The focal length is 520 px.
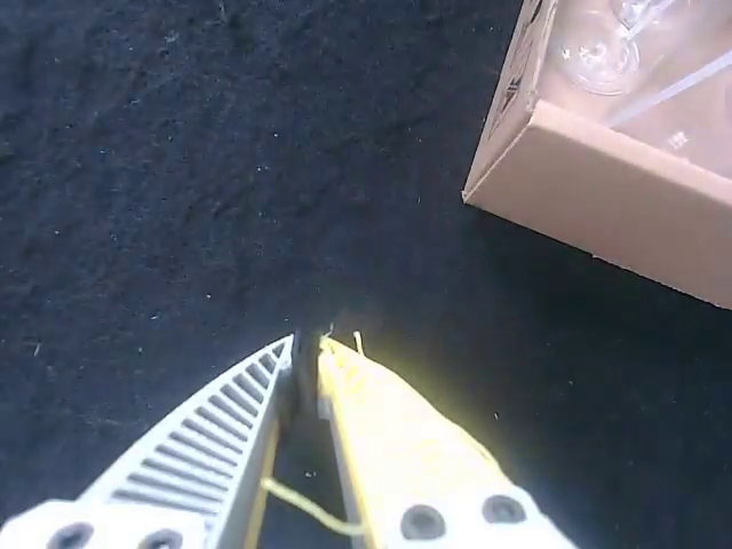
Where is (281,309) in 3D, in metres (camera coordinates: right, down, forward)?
(-0.022, 0.012, 0.160)

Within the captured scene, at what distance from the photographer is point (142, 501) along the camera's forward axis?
0.08 meters

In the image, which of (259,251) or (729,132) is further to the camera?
(729,132)

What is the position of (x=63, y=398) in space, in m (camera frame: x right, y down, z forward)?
(-0.080, 0.036, 0.144)

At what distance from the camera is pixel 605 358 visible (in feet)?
0.56

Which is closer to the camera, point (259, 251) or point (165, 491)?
point (165, 491)

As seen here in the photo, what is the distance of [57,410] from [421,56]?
16.8cm

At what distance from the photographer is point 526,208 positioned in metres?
0.17

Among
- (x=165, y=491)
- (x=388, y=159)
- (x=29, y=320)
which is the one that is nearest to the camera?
(x=165, y=491)

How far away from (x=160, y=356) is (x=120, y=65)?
10.0cm

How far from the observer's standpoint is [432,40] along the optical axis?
0.20 metres

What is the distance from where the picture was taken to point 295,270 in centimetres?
16.4

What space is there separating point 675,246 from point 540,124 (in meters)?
0.06

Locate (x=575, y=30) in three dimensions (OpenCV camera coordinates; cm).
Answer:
(8.8, -9.5, 20.7)

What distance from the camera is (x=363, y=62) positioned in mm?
191

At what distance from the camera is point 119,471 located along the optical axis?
3.34 inches

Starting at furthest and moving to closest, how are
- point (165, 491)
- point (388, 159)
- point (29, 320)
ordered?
point (388, 159) → point (29, 320) → point (165, 491)

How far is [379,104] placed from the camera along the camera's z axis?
18.7 centimetres

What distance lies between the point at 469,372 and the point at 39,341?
12.7 centimetres

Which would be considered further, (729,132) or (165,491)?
(729,132)

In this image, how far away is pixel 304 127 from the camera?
180 millimetres

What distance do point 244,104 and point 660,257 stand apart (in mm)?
146

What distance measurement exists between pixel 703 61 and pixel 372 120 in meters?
0.14
